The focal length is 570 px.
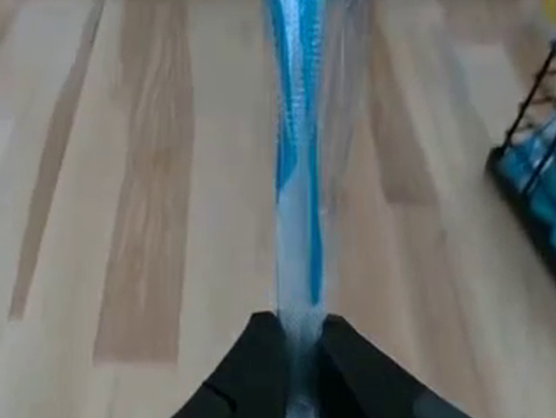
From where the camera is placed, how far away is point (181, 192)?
1.249 feet

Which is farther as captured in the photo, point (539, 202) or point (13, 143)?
point (13, 143)

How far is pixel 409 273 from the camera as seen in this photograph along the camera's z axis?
1.155 ft

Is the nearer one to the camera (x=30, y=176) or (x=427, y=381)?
(x=427, y=381)

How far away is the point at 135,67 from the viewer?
46.4 cm

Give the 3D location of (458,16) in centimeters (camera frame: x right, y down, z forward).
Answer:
(16.6, -17.7, 54.5)

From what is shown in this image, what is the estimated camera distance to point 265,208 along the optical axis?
1.237 feet

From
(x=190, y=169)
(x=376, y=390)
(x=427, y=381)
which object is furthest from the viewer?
(x=190, y=169)

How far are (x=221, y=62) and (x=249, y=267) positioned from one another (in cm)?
20.6

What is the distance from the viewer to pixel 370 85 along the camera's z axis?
0.469m

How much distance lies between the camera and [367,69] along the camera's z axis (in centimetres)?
48.3

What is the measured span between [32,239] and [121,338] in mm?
93

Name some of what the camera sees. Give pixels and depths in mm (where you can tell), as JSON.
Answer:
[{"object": "wrapped blue toothbrush", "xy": [297, 134]}, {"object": "handle", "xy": [290, 324], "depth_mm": 98}]

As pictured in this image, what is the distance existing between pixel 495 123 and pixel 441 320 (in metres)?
0.188

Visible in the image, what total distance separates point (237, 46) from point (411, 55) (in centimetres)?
14.8

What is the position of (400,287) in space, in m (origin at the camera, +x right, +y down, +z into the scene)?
(0.073, 0.047, 0.346)

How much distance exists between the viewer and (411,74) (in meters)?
0.483

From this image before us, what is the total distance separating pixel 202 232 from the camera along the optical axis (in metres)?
0.360
